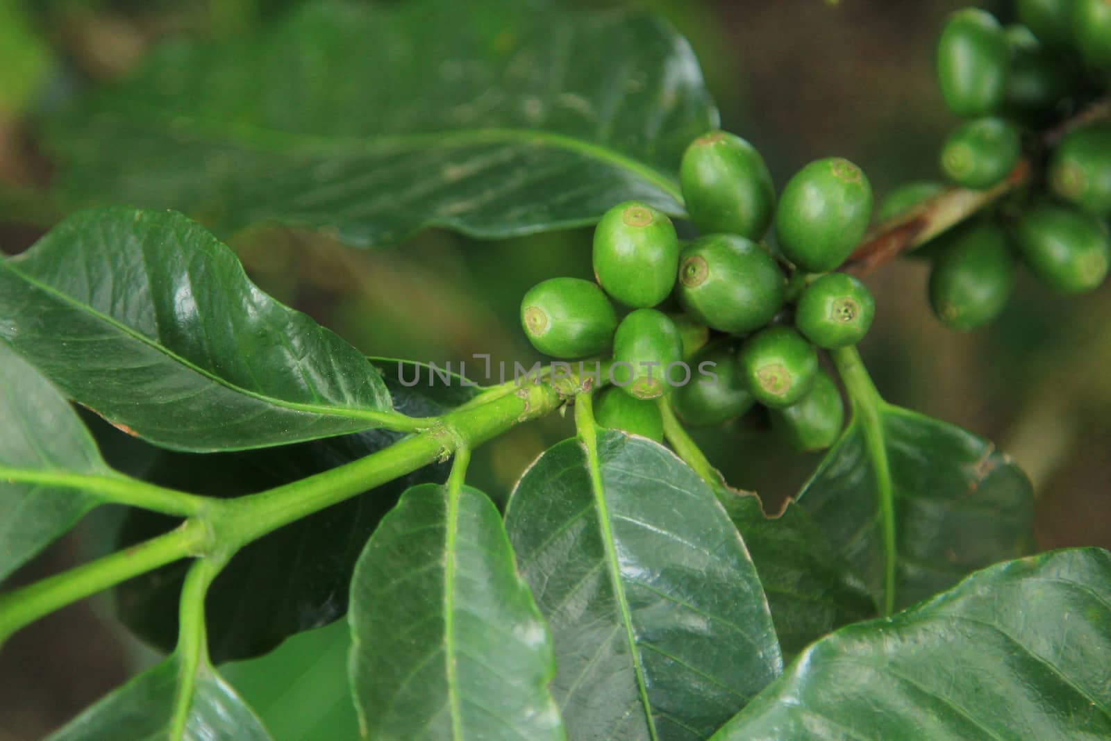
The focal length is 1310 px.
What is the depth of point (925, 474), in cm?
20.4
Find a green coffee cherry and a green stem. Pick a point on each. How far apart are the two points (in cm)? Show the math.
Green coffee cherry: at (823, 213), depth ~ 17.8 cm
Green stem: at (379, 464), depth ~ 16.1 cm
Difference across the image ~ 6.7 cm
Depth difference = 17.8 - 16.1 = 1.7 cm
Distance = sqrt(difference across the image**2 + depth difference**2) = sqrt(6.7**2 + 1.7**2) = 6.9 cm
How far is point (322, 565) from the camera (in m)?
0.183
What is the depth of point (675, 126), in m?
0.224
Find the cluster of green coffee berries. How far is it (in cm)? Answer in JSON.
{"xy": [721, 298], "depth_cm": 17.5}
